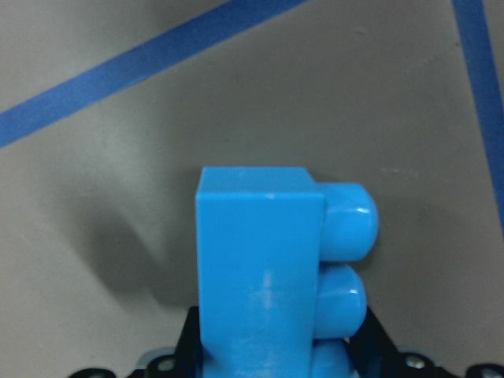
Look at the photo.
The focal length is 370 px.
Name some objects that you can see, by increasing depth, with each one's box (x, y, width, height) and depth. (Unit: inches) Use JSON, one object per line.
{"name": "blue tape", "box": [0, 0, 306, 147], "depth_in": 4.7}
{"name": "blue tape", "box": [453, 0, 51, 232], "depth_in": 4.9}

